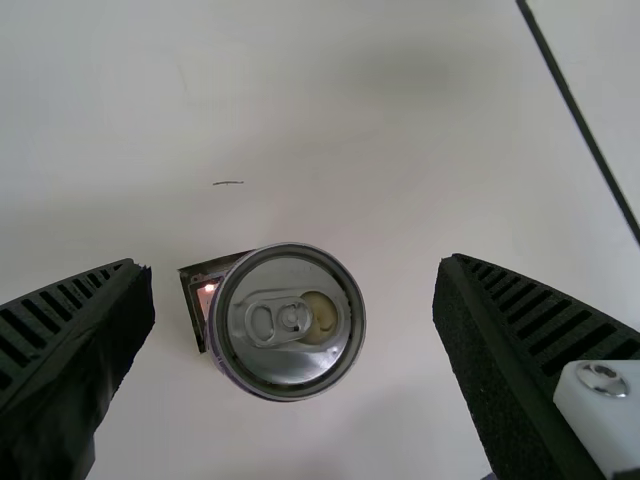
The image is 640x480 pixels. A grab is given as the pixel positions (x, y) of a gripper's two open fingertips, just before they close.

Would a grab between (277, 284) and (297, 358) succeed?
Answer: No

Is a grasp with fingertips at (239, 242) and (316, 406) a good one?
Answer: Yes

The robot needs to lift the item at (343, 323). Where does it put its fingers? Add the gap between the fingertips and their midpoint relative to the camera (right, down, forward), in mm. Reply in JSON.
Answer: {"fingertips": [[258, 235], [299, 417]], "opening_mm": 84, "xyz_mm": [-19, 40, 178]}

